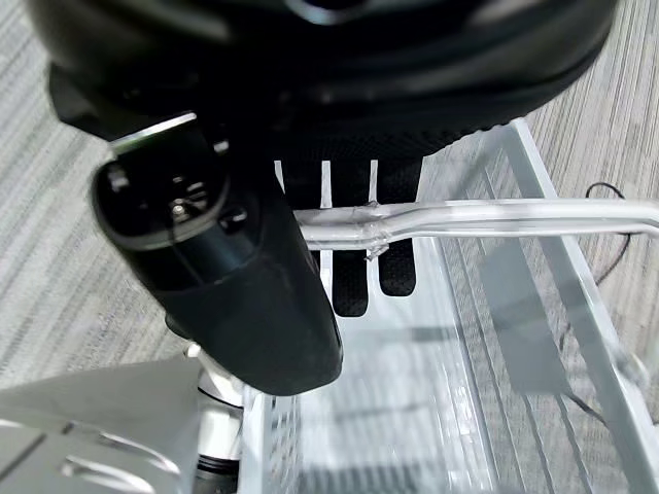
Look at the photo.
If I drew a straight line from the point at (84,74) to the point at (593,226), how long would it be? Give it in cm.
Straight line: 17 centimeters.
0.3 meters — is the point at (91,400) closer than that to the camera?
Yes.
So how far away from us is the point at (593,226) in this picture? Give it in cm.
It's roughly 13 centimeters from the lens.
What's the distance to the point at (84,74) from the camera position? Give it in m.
0.05 meters from the camera.
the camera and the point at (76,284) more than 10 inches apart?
Yes.
